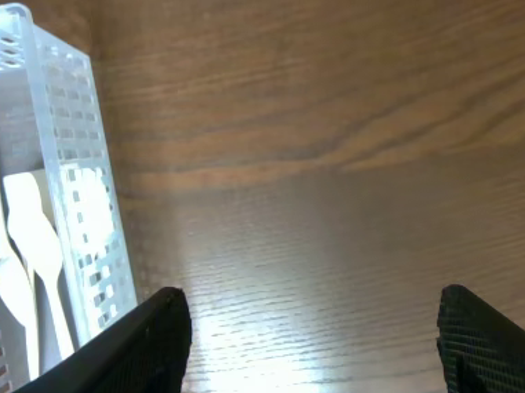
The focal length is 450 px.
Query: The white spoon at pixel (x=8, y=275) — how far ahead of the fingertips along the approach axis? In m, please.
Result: 0.194m
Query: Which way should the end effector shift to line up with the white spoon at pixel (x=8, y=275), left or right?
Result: left
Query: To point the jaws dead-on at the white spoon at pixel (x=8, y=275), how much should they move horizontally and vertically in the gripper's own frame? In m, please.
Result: 0.226m left, then 0.148m down
